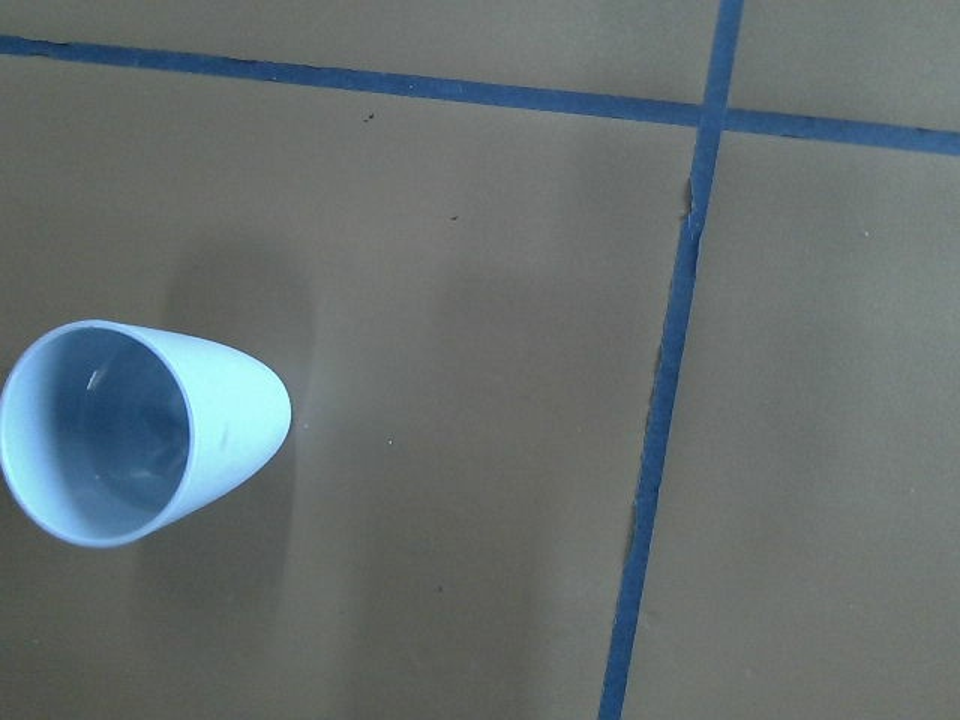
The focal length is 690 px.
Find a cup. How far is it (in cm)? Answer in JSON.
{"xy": [131, 423], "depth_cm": 30.9}
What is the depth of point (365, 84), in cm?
33.4
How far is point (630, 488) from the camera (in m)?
0.314
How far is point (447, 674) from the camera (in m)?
0.327
